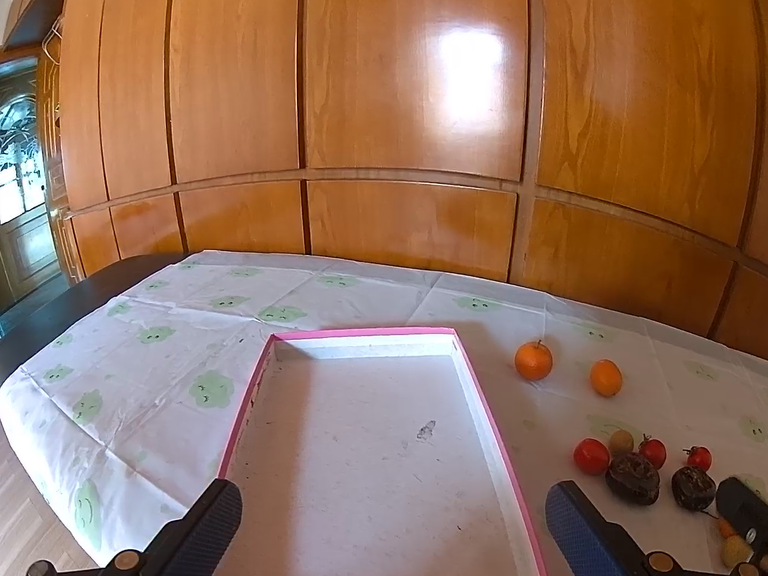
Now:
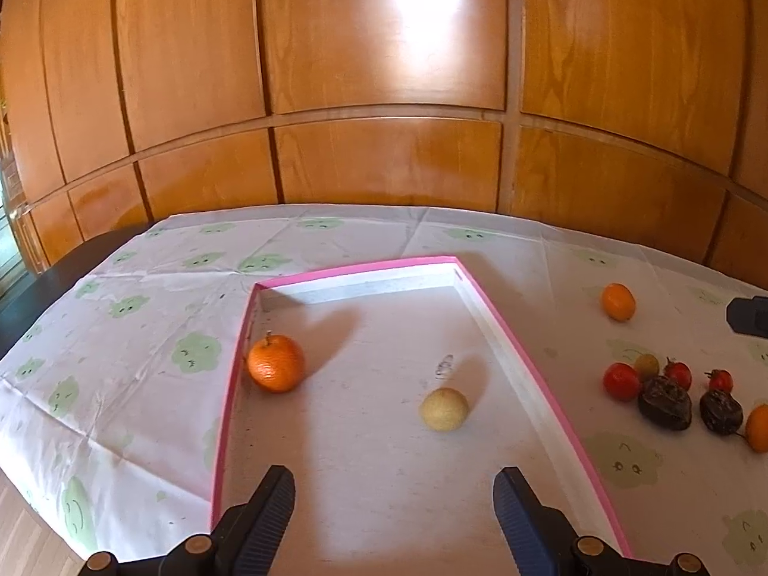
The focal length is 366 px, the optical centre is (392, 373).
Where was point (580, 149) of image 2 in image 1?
[591, 222]
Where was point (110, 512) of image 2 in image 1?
[118, 514]
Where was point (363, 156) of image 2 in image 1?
[386, 217]
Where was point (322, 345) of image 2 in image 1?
[322, 399]
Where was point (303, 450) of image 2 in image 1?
[290, 488]
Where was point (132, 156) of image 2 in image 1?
[174, 186]
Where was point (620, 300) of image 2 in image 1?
[608, 376]
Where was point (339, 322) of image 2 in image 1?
[341, 380]
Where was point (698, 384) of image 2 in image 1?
[674, 460]
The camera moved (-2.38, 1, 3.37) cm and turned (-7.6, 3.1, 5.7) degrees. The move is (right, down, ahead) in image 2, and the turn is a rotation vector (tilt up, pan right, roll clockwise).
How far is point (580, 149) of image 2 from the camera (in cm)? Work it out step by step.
Same point in image 1: (591, 222)
Lens distortion: too large to triangulate
Depth ≈ 40.7 cm
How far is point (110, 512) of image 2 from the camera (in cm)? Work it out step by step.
Same point in image 1: (118, 514)
Lens distortion: too large to triangulate
Depth ≈ 17.8 cm
